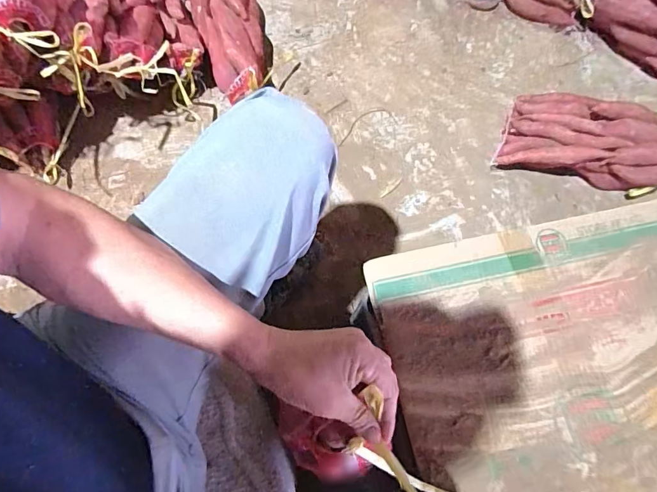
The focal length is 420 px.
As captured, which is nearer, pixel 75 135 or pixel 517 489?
pixel 517 489

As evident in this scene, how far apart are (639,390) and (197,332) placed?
484 mm

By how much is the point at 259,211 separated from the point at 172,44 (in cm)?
65.0

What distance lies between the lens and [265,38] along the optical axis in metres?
1.000

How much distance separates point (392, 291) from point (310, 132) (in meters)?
0.216

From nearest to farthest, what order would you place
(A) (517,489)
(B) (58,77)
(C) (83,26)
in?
(A) (517,489)
(C) (83,26)
(B) (58,77)

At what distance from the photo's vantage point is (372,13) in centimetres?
106.6

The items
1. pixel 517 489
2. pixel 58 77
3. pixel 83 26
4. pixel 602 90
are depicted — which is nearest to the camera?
pixel 517 489

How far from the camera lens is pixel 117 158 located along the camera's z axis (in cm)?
90.2

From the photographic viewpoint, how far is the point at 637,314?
516 mm

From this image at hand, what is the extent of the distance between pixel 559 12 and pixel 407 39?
370mm

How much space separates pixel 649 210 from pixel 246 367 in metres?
0.541

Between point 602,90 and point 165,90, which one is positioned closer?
point 165,90

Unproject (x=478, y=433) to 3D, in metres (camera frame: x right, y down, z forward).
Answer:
(0.160, 0.201, 0.463)

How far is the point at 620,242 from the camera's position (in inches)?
21.38

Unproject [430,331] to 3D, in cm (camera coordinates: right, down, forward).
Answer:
(11.6, 9.8, 49.3)

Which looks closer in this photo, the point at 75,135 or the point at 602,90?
the point at 75,135

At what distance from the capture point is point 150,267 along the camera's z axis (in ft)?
1.087

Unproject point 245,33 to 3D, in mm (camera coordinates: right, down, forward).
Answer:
(-178, -452, 897)

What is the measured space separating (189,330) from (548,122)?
844 mm

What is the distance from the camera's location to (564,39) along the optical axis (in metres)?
1.062

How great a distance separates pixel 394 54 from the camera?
102.7 centimetres

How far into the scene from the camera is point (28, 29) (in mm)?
628
